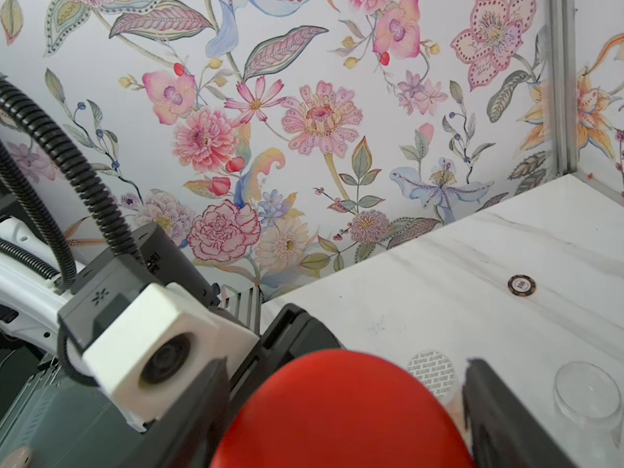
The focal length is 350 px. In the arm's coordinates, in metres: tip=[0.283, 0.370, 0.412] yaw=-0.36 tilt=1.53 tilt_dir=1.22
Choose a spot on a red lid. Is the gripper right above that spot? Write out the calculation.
Red lid: at (345, 440)
Spot straight below the gripper: (348, 386)
Gap right in the picture ≈ 0.001 m
Gap up in the picture ≈ -0.015 m
Picture right, in the arm's axes = (cos(yaw), sin(yaw)) = (cos(-0.36), sin(-0.36)) = (0.936, -0.352)
Picture up, in the arm's axes = (-sin(yaw), cos(yaw)) = (0.352, 0.936)
Move = gap right × picture right + gap up × picture up = 0.001 × (0.936, -0.352) + (-0.015) × (0.352, 0.936) = (-0.004, -0.014) m
Target = tip + move = (0.283, 0.370) + (-0.004, -0.014) = (0.279, 0.356) m
Length of the move = √((-0.004)² + (-0.014)²) = 0.015 m
Lined up (within 0.02 m)? 0.015 < 0.02, so yes
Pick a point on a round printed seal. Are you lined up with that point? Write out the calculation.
Round printed seal: at (432, 369)
Spot straight below the gripper: (348, 386)
Gap right in the picture ≈ 0.008 m
Gap up in the picture ≈ 0.188 m
Picture right, in the arm's axes = (cos(yaw), sin(yaw)) = (cos(-0.36), sin(-0.36)) = (0.936, -0.352)
Picture up, in the arm's axes = (-sin(yaw), cos(yaw)) = (0.352, 0.936)
Move = gap right × picture right + gap up × picture up = 0.008 × (0.936, -0.352) + 0.188 × (0.352, 0.936) = (0.074, 0.173) m
Target = tip + move = (0.283, 0.370) + (0.074, 0.173) = (0.357, 0.543) m
Length of the move = √(0.074² + 0.173²) = 0.188 m
Lined up (within 0.02 m)? 0.188 ≥ 0.02, so no
